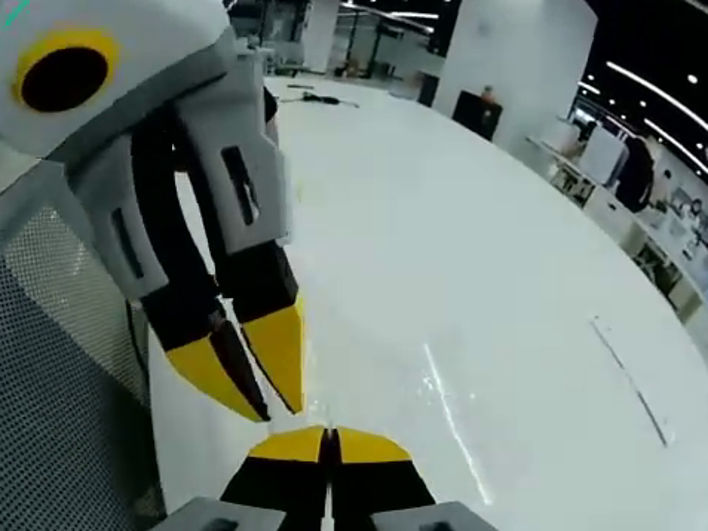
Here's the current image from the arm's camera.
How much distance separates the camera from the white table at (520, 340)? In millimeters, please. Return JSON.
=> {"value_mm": 340}
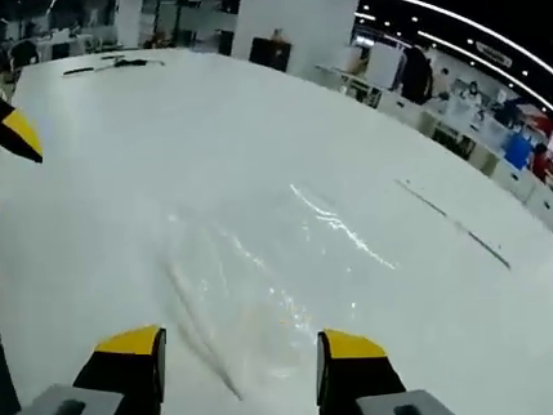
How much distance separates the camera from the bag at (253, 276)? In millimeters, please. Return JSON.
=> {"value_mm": 237}
